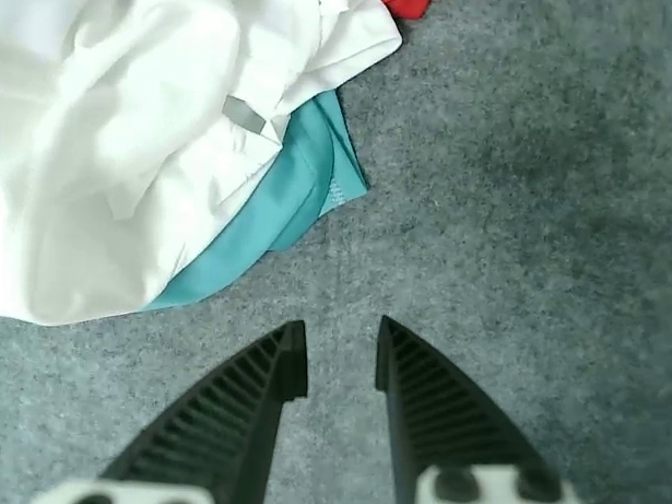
the spot at <37, 140>–the teal shirt at pixel <290, 197> distance: 0.102 meters
the spot at <298, 83> ↔ the spot at <628, 461> distance: 0.240 meters
est. distance the spot at <258, 90> to the spot at <279, 363>: 0.139 meters
sensor-to-teal shirt at pixel <290, 197> distance: 0.231 meters
the spot at <37, 140> depth from viewpoint: 0.175 meters
depth order the spot at <110, 256> vs the spot at <628, 461> - farther: The spot at <628, 461>
